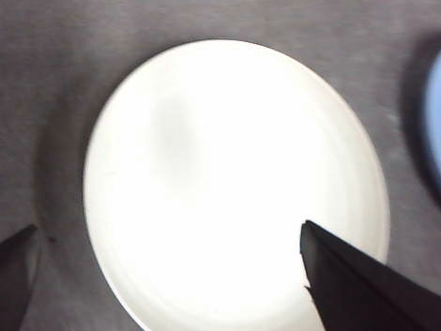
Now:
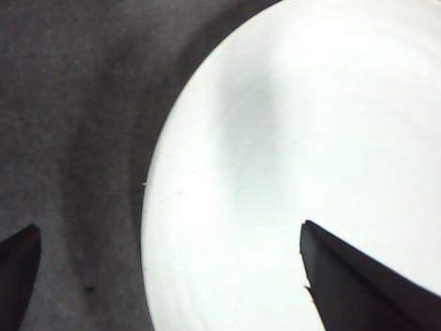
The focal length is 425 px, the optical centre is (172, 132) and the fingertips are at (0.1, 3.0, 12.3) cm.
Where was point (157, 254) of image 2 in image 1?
[97, 221]
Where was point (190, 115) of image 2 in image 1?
[115, 120]
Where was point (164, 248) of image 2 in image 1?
[102, 216]
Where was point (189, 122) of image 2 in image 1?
[115, 124]
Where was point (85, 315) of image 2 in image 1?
[49, 258]
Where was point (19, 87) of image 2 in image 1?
[5, 107]
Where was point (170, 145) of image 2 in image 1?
[102, 138]
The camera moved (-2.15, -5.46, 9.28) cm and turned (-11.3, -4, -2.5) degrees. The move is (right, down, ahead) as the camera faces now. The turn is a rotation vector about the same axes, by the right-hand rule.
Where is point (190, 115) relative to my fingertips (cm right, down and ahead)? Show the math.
Same point in image 1: (115, 120)
Lens distortion: small
Corrected for the turn = (115, 120) rotated by (11.3, 4, 2.5) degrees = (146, 33)
Disparity in y = 33 - 115 = -82 px
Pixels from centre = 33 - 132 = -99 px
Depth = (focal length * move down - pixels from centre * move ahead) / disparity = (425 * (-5.46) - (-99) * 9.28) / (-82) = (-2320.5 - (-918.72)) / (-82) = -1401.78 / (-82) = 17.1 cm
Right of the camera = (x - centre x) * depth / focal length = (190 - 172) * 17.1 / 425 = 0.7 cm
Down from the camera = (y - centre y) * depth / focal length = (115 - 132) * 17.1 / 425 = -0.7 cm
From the fingertips = (right, down, depth) - fingertips = (0.7, -0.7, 17.1) - (0.1, 3.0, 12.3) = (0.6, -3.7, 4.8) cm
If I closed now, would that point be between the fingertips? no
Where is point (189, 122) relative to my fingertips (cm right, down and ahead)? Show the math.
Same point in image 1: (115, 124)
Lens distortion: small
Corrected for the turn = (115, 124) rotated by (11.3, 4, 2.5) degrees = (146, 37)
Disparity in y = 37 - 122 = -85 px
Pixels from centre = 37 - 132 = -95 px
Depth = (focal length * move down - pixels from centre * move ahead) / disparity = (425 * (-5.46) - (-95) * 9.28) / (-85) = (-2320.5 - (-881.6)) / (-85) = -1438.9 / (-85) = 16.9 cm
Right of the camera = (x - centre x) * depth / focal length = (189 - 172) * 16.9 / 425 = 0.7 cm
Down from the camera = (y - centre y) * depth / focal length = (122 - 132) * 16.9 / 425 = -0.4 cm
From the fingertips = (right, down, depth) - fingertips = (0.7, -0.4, 16.9) - (0.1, 3.0, 12.3) = (0.6, -3.4, 4.6) cm
If I closed now, would that point be between the fingertips? no
